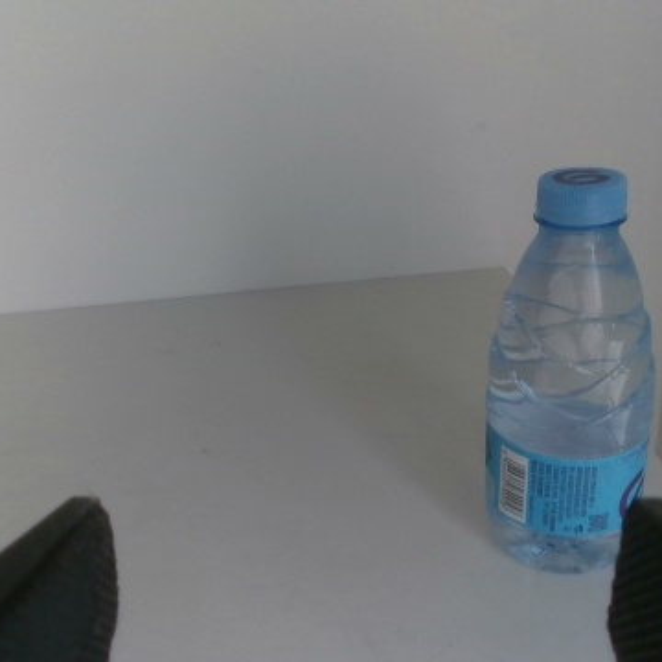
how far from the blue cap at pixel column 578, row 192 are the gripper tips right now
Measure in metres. 0.214 m
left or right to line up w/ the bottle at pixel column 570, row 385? Right
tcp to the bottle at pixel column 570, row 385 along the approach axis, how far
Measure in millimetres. 189 mm
